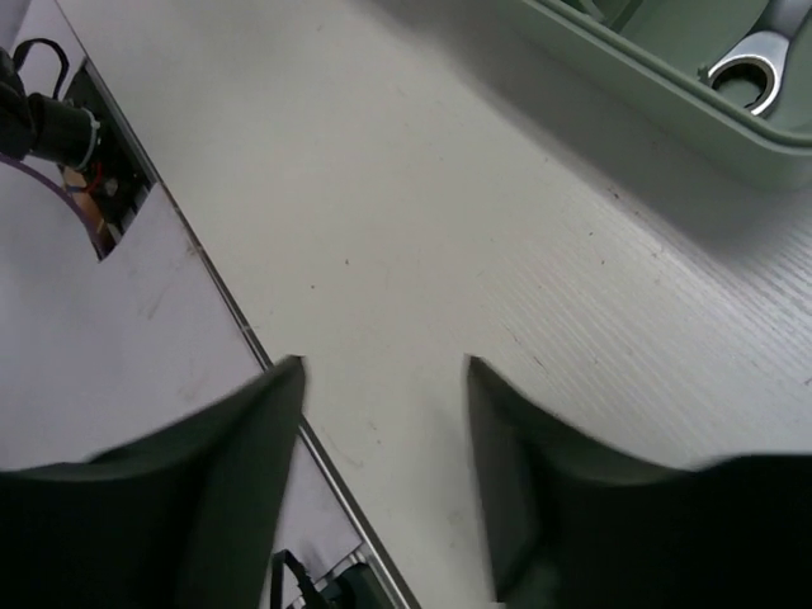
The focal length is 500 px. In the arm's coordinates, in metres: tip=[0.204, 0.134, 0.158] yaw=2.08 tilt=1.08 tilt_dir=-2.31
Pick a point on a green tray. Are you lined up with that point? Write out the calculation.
Green tray: pixel (624, 56)
Going straight down, the gripper lands at: (530, 367)
Error right in the picture ≈ 0.065 m
Error up in the picture ≈ 0.101 m
Picture right, in the arm's axes = (cos(yaw), sin(yaw)) = (cos(2.08), sin(2.08)) = (-0.487, 0.873)
Picture up, in the arm's axes = (-sin(yaw), cos(yaw)) = (-0.873, -0.487)
Move = error right × picture right + error up × picture up = 0.065 × (-0.487, 0.873) + 0.101 × (-0.873, -0.487) = (-0.120, 0.008) m
New position = tip + move = (0.204, 0.134) + (-0.120, 0.008) = (0.084, 0.142) m
Length of the move = √((-0.120)² + 0.008²) = 0.120 m
Lined up (within 0.02 m)? 0.120 ≥ 0.02, so no
